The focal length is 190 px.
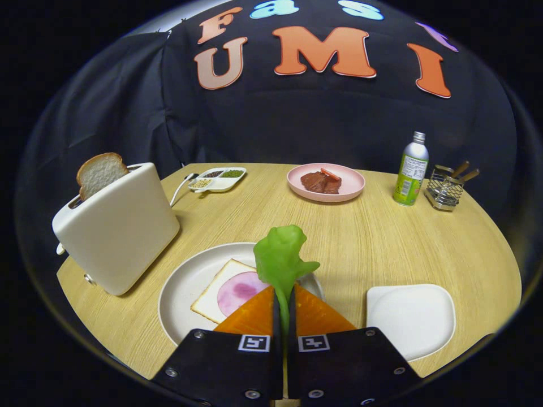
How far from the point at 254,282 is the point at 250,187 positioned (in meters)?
0.352

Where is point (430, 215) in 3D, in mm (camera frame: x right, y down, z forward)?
(374, 28, 317)

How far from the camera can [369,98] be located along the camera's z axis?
0.476 metres

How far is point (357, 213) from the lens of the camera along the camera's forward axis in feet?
1.202

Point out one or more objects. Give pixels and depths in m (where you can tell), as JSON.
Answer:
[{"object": "wooden bench", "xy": [388, 243], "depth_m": 0.273}, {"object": "round white plate", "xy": [184, 282], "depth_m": 0.208}, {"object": "cream toaster", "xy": [116, 229]}, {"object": "bright green leafy greens", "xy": [280, 260]}]

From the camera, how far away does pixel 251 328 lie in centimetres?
7.8

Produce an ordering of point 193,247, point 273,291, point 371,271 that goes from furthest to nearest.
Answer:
point 193,247, point 371,271, point 273,291

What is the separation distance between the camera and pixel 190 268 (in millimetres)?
224

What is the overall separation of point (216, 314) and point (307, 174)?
0.453 m

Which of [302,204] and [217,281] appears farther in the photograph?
[302,204]

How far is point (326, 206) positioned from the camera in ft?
1.322

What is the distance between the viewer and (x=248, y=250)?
25.7 cm

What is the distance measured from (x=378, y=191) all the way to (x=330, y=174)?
14.7cm

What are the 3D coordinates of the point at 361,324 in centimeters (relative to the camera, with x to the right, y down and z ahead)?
(10.3, 16.1, 15.2)

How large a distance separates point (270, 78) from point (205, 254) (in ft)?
2.367

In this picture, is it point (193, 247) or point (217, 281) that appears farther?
point (193, 247)

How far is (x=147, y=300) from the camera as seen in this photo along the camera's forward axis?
0.190 m

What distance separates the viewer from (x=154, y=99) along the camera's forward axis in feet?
2.280
